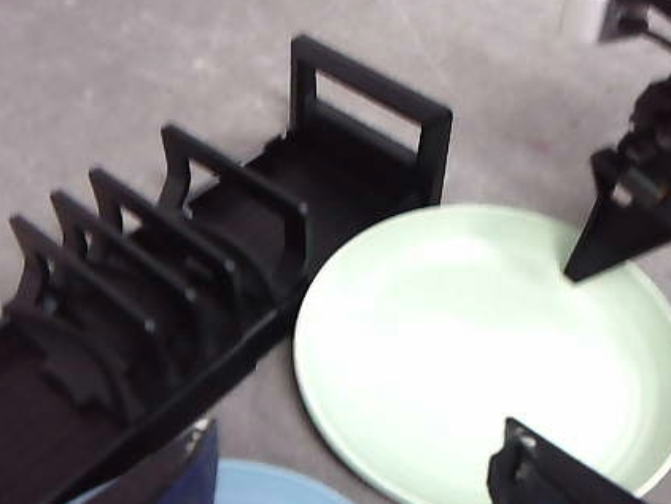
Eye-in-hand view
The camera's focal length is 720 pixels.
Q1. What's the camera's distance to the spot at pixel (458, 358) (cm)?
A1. ~38.5 cm

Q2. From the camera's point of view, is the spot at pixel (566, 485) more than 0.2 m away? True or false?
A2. false

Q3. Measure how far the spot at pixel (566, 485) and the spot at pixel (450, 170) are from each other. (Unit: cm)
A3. ~40.0 cm

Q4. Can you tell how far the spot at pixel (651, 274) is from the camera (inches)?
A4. ~16.7 in

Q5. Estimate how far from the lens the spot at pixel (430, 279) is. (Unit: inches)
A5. ~16.6 in

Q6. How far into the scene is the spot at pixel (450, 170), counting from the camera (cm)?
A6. ~48.7 cm

